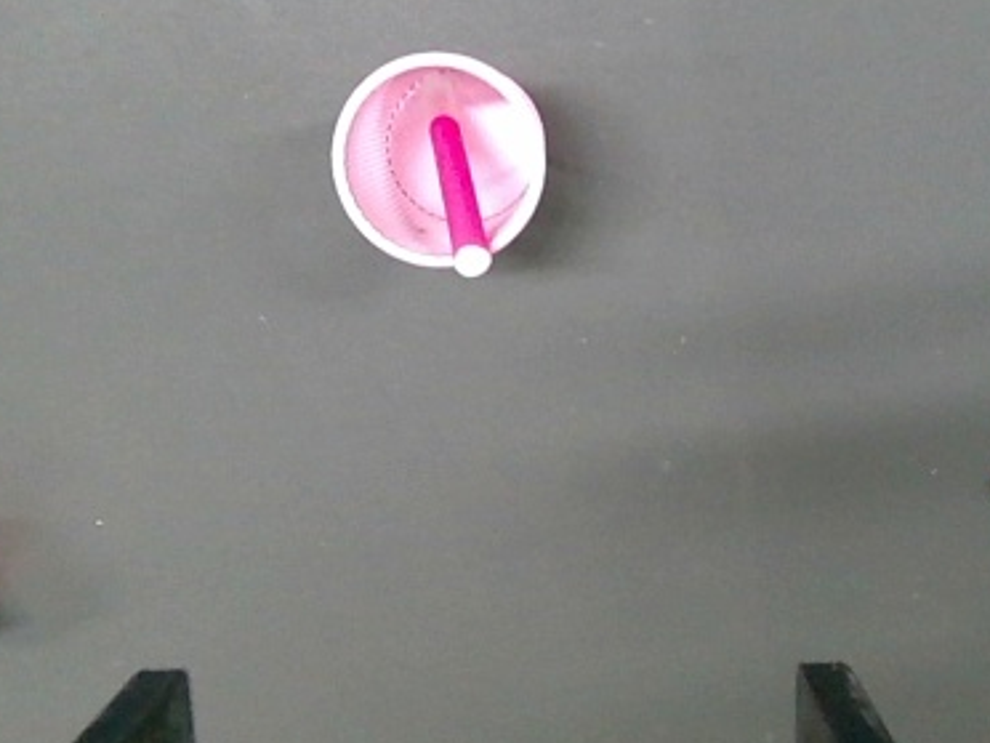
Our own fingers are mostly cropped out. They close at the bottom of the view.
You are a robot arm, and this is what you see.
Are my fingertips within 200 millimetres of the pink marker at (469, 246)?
No.

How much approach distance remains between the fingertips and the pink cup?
374 millimetres.

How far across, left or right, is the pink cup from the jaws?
78 millimetres left.

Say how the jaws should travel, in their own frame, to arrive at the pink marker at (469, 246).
29 millimetres left, 79 millimetres up, 269 millimetres forward.

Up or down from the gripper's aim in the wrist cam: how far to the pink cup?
121 millimetres up.

